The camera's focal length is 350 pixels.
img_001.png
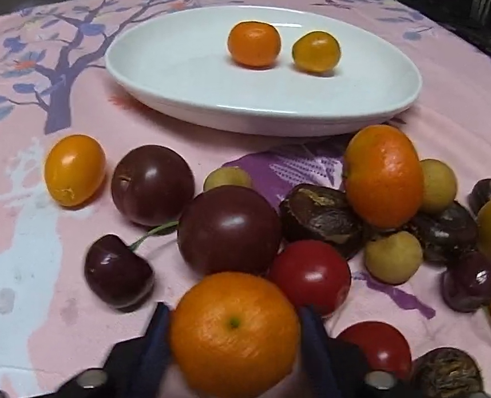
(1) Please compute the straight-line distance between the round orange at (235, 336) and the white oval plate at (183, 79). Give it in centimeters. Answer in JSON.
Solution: {"result_cm": 22.7}
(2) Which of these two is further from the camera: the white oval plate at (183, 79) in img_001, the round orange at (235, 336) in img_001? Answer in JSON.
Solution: {"result": "white oval plate"}
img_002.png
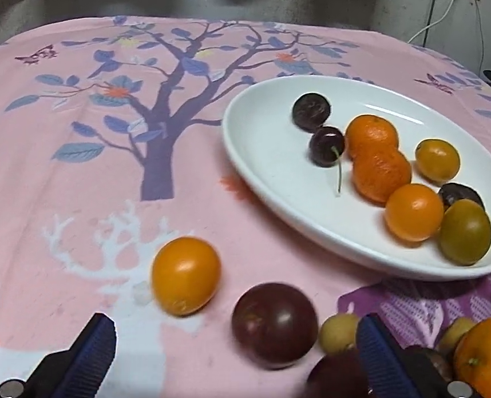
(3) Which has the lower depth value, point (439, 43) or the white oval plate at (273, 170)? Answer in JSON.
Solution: {"result": "white oval plate at (273, 170)"}
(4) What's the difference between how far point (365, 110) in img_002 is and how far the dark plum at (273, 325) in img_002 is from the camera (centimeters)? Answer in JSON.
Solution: {"result_cm": 20.5}
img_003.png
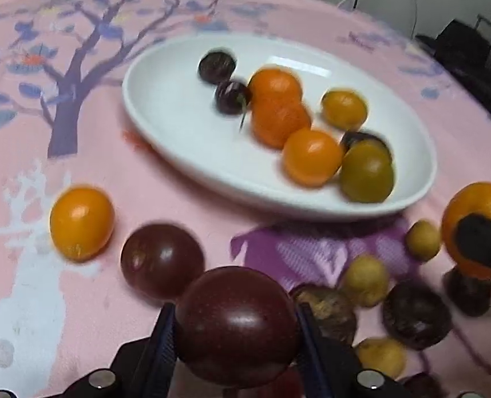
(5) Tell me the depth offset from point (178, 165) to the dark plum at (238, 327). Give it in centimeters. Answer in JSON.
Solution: {"result_cm": -9.8}
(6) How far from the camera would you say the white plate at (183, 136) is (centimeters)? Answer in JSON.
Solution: {"result_cm": 24.7}
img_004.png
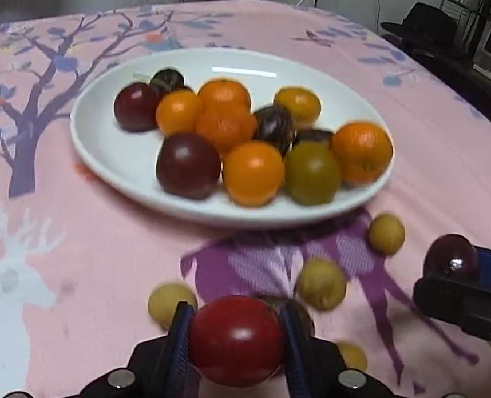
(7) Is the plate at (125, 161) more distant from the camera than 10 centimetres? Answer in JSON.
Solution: {"result": true}
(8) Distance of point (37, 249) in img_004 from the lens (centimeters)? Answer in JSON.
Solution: {"result_cm": 18.6}
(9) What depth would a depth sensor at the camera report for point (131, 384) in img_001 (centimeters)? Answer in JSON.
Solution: {"result_cm": 7.6}
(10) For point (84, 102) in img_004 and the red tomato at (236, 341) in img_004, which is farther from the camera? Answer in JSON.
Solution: {"result": "point (84, 102) in img_004"}
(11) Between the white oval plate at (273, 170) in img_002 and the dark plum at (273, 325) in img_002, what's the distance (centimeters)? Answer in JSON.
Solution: {"result_cm": 14.1}
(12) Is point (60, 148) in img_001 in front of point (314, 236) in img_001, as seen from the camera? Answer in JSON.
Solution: {"result": false}
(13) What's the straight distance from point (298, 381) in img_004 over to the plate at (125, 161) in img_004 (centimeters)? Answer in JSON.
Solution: {"result_cm": 20.3}
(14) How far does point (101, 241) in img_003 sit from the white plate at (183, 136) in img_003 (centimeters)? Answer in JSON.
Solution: {"result_cm": 10.8}
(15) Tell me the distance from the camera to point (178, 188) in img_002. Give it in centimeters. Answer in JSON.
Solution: {"result_cm": 24.1}
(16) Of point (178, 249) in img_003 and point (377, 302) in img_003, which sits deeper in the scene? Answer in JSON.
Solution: {"result": "point (377, 302) in img_003"}
